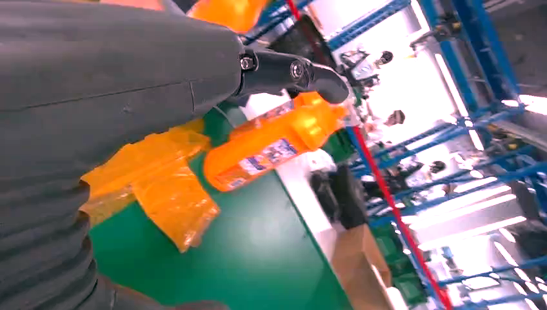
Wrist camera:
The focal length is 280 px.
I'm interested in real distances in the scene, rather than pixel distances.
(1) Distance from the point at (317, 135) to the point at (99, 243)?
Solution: The distance of the point at (99, 243) from the point at (317, 135) is about 34.5 centimetres.
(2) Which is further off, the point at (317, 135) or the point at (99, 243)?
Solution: Ranking the point at (317, 135) and the point at (99, 243) by depth, the farther comes out as the point at (317, 135).
